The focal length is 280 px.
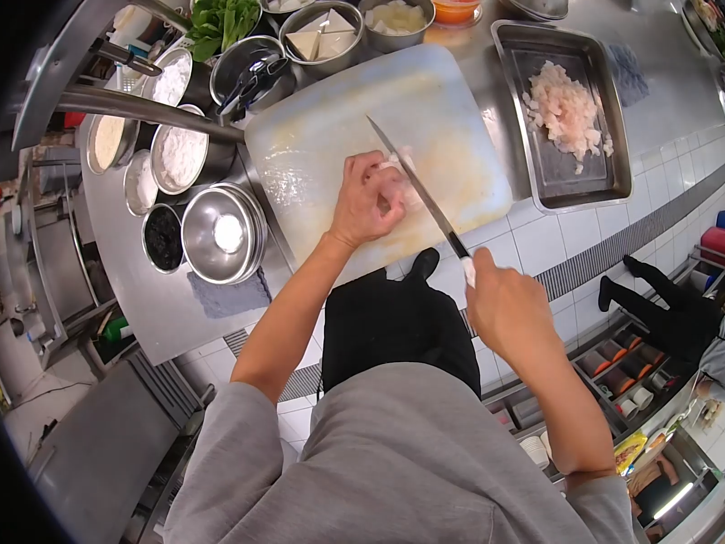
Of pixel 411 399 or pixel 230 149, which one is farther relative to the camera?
pixel 230 149

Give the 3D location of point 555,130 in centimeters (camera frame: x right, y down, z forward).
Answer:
(34.2, -26.2, 36.8)

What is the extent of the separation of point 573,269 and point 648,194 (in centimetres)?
82.5

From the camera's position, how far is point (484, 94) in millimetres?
408

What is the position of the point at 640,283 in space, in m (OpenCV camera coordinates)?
(1.809, 0.091, 1.137)

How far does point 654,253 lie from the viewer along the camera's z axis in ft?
3.62

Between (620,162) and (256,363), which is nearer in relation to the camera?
(256,363)

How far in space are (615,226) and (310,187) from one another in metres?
1.72

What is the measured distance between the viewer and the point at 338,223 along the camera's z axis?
1.307 feet

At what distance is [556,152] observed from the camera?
15.90 inches

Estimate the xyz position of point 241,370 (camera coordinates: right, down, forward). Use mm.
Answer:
(-159, 125, 318)

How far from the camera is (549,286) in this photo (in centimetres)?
138.1

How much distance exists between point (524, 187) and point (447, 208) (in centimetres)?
17.0

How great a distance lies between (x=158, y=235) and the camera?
1.450 ft

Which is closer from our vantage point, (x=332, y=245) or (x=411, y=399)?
(x=411, y=399)

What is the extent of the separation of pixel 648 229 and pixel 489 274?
1.93m

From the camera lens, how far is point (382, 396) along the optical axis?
1.068 feet

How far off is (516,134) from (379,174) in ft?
1.02

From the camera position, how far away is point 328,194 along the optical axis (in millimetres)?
446

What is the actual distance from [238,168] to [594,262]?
1796 millimetres

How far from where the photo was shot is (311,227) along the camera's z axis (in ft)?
1.52
